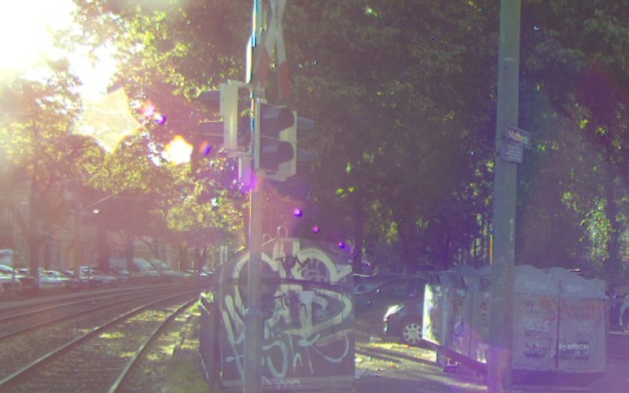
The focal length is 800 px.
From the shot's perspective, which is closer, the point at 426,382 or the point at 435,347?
the point at 426,382

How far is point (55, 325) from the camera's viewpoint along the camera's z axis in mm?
20239

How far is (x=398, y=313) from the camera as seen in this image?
16489 millimetres

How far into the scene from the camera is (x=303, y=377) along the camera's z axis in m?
9.60

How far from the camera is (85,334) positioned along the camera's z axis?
1828cm

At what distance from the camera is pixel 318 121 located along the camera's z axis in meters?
14.7

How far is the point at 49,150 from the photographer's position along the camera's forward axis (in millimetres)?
43100

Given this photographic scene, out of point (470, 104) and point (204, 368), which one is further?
point (470, 104)

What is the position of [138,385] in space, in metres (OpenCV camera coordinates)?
(-2.36, 2.47, 10.97)

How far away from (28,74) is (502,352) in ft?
95.8

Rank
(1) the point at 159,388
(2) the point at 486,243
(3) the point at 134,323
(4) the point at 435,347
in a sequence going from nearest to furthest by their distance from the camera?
1. (1) the point at 159,388
2. (2) the point at 486,243
3. (4) the point at 435,347
4. (3) the point at 134,323

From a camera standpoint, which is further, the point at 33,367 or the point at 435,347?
the point at 435,347

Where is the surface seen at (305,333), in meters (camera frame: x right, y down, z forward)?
(-0.09, 1.60, 9.67)

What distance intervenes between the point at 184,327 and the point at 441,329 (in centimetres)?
721

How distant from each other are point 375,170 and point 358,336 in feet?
68.9

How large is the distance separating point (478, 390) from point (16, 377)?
21.4 ft

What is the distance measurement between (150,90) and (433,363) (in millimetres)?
17146

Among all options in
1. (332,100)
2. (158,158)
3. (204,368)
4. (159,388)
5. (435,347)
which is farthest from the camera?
(158,158)

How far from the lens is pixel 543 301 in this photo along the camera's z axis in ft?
33.5

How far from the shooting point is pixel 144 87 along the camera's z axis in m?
26.7

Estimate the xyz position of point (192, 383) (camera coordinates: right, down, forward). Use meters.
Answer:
(-1.40, 2.08, 9.29)

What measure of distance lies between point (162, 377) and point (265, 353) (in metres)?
1.44

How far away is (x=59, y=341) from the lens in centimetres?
1611
